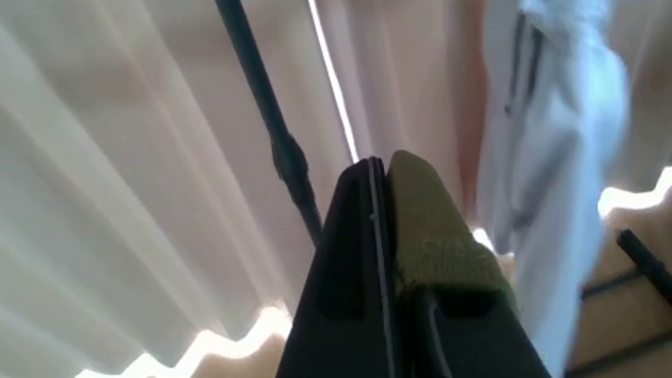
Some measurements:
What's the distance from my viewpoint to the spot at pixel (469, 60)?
Roughly 0.760 meters from the viewpoint.
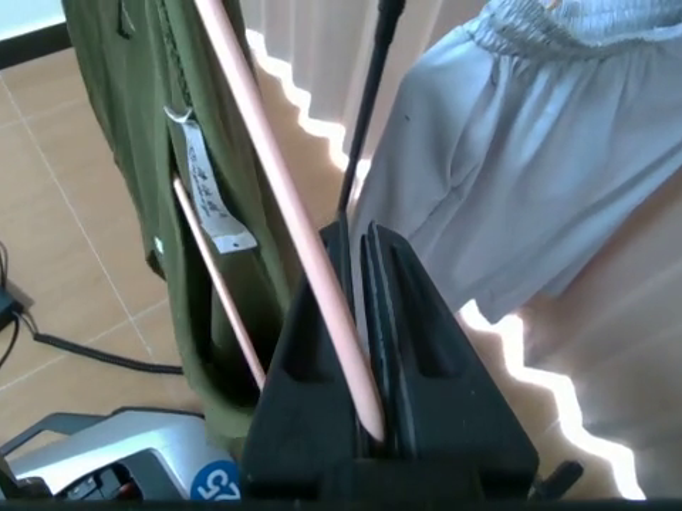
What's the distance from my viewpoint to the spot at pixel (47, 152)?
Roughly 1.340 meters from the viewpoint.
